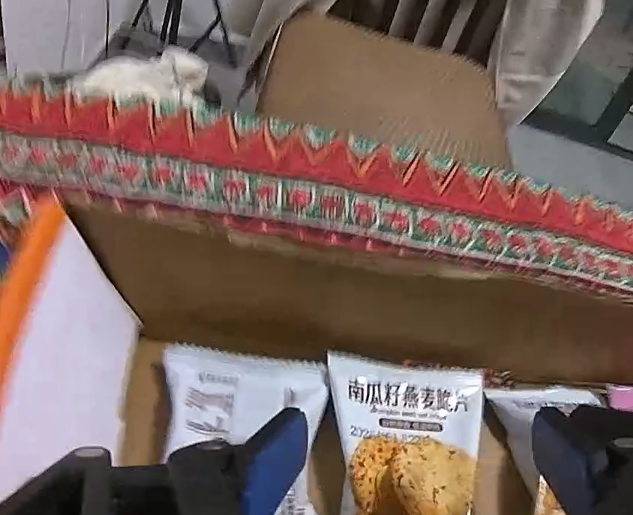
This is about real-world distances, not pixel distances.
For the log: distance between point (x=193, y=388) and point (x=562, y=97)? Tell me briefly.

I get 203.9 cm.

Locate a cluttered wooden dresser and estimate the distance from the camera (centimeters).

I don't see a cluttered wooden dresser.

Find the cardboard box. Give the pixel, then the depth in centimeters.

(x=412, y=292), 19.2 cm

